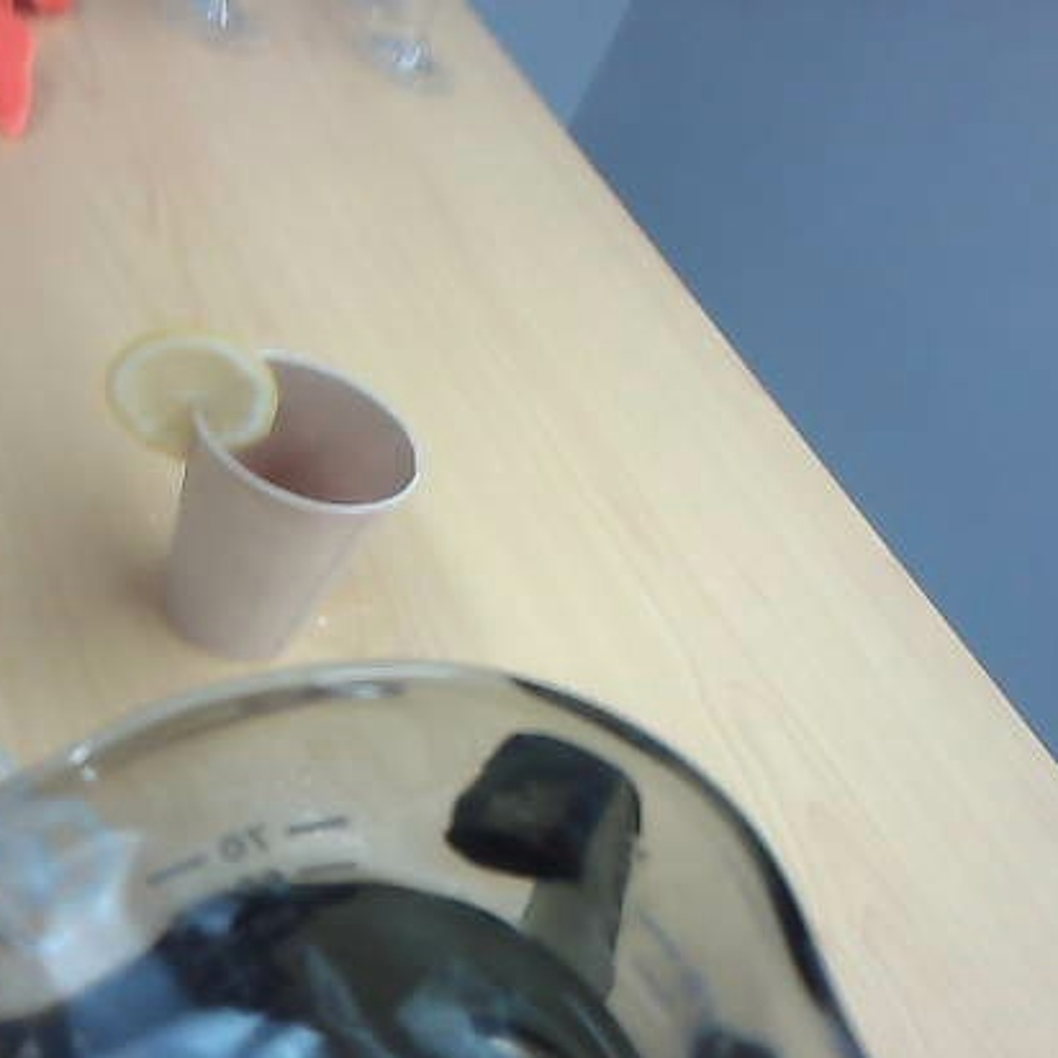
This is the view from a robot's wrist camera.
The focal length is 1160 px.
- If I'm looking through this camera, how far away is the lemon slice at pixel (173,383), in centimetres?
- Estimated at 35.3 cm.
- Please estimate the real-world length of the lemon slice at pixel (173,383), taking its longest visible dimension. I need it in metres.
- close to 0.049 m
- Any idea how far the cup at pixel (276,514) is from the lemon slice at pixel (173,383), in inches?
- Around 1.9 in.
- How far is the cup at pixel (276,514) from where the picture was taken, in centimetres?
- 36.0 cm.
